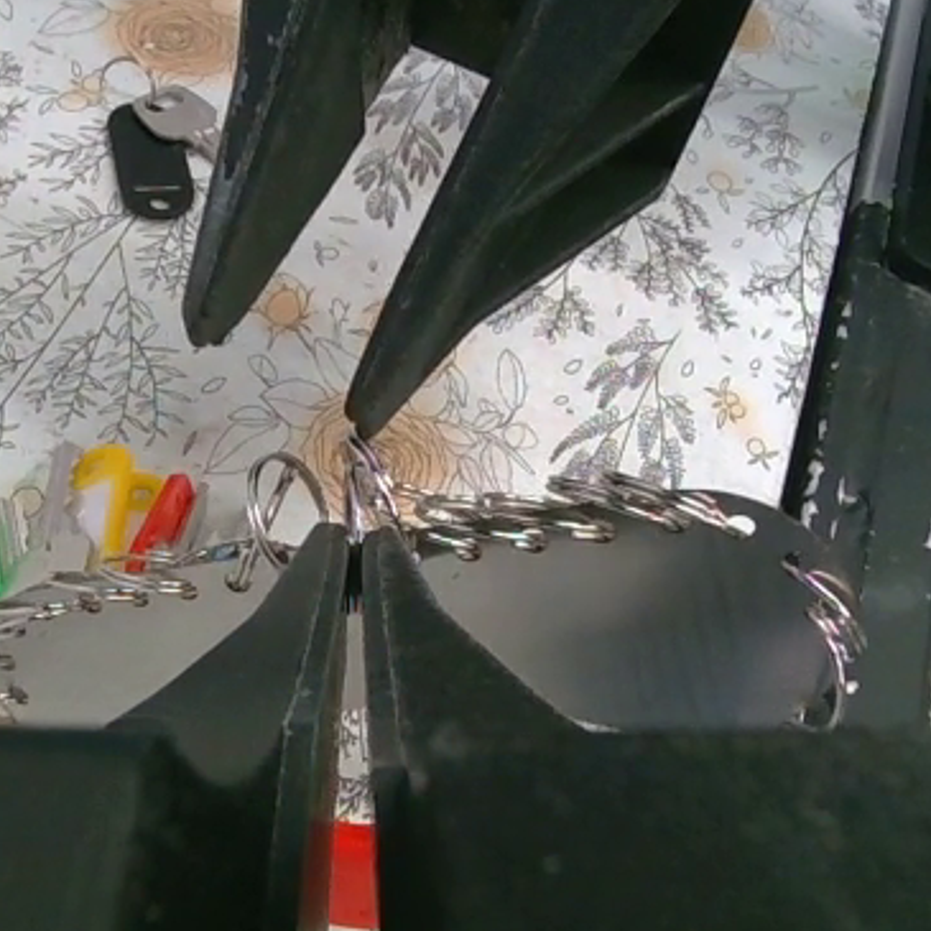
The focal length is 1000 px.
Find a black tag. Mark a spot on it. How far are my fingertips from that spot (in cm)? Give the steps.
Where the fingertips would meet: at (350, 545), depth ≈ 14.9 cm
Black tag: at (151, 167), depth ≈ 29.8 cm
Forward = object depth - fingertip depth = 29.8 - 14.9 = 14.9 cm
Right of the fingertips ≈ -6.4 cm
Down from the fingertips ≈ -9.5 cm
Straight-line distance = √(forward² + right² + down²) = √(14.9² + (-6.4)² + (-9.5)²) = 18.8 cm
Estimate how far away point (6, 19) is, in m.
0.324
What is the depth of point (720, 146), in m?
0.355
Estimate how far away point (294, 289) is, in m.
0.287
